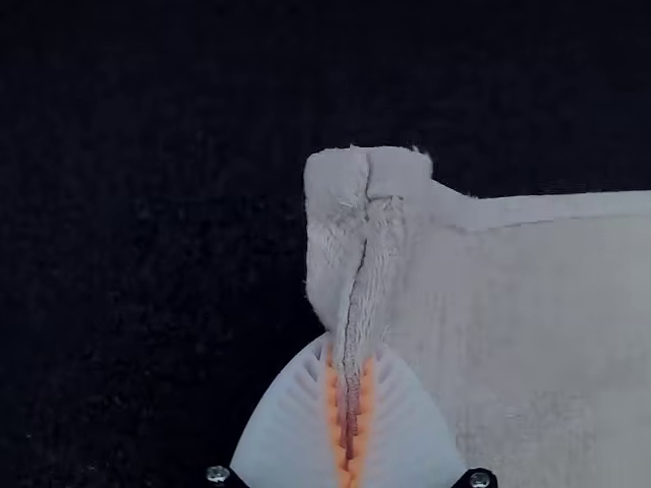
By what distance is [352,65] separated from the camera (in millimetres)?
173

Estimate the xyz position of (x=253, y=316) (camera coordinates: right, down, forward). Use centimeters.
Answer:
(-2.8, 1.7, 15.4)

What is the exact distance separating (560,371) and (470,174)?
6.9 cm

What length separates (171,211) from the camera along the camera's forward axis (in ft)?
0.507

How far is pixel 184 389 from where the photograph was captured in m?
0.147

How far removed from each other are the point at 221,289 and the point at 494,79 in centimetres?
11.6

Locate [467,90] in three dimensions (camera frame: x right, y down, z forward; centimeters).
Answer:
(3.8, -5.5, 18.0)

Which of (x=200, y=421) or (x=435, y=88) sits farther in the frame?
(x=435, y=88)

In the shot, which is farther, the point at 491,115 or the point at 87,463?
the point at 491,115

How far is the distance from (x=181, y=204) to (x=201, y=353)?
0.141 ft

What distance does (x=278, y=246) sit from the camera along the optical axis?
15.9cm

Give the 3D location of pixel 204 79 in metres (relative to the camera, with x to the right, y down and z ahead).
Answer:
(-0.047, -0.055, 0.163)

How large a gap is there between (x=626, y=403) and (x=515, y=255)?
62 millimetres

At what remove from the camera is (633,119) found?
19.6 centimetres

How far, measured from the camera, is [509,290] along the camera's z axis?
0.520 ft

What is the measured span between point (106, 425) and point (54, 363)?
2.4cm

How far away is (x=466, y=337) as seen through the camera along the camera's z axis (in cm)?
15.3

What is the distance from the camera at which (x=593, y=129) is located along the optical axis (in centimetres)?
19.0

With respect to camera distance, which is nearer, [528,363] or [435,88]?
[528,363]

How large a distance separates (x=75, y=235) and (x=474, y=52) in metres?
0.147

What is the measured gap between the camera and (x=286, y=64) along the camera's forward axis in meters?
0.169
